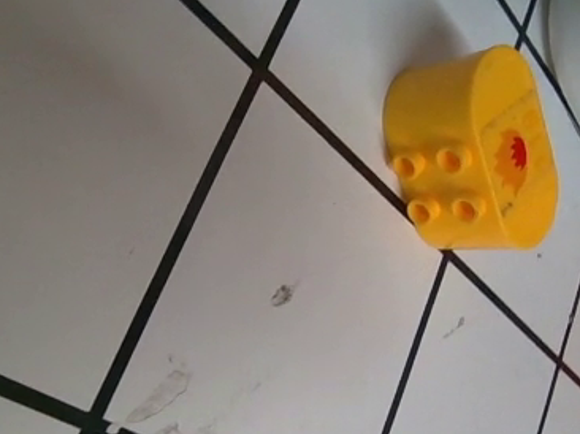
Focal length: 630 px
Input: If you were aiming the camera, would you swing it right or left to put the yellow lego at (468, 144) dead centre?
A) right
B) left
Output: A
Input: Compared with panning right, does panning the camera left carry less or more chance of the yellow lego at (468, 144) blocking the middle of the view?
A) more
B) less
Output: B
